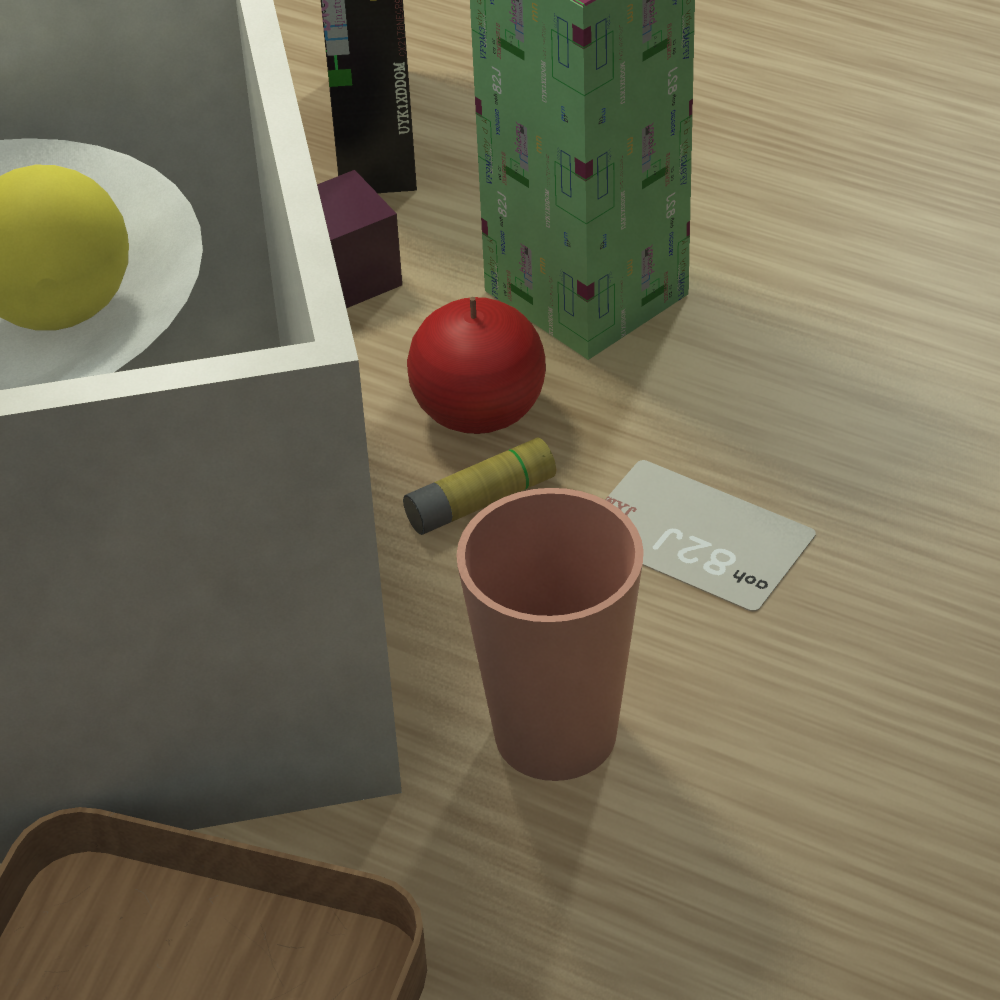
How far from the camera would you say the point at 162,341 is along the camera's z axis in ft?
3.637

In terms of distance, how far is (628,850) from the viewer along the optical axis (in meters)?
0.940

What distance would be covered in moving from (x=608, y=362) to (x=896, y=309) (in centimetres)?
13.6

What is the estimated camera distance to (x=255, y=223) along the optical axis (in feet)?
3.523

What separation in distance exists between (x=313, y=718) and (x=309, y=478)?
0.396ft

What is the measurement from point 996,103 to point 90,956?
0.642m

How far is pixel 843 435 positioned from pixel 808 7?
32.9 centimetres

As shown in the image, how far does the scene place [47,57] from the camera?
99.8cm

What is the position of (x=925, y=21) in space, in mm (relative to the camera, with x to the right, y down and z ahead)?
(222, -249, 1316)

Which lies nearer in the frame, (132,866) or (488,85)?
(132,866)

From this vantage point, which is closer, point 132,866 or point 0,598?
point 0,598

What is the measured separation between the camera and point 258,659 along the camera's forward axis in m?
0.896

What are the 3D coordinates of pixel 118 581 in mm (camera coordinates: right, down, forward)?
(-129, 28, 856)

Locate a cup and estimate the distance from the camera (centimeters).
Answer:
(556, 657), 90.3 centimeters

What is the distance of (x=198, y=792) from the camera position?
3.083ft

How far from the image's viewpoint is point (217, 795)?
3.094 ft

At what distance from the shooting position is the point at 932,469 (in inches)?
42.44

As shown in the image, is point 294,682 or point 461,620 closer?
point 294,682
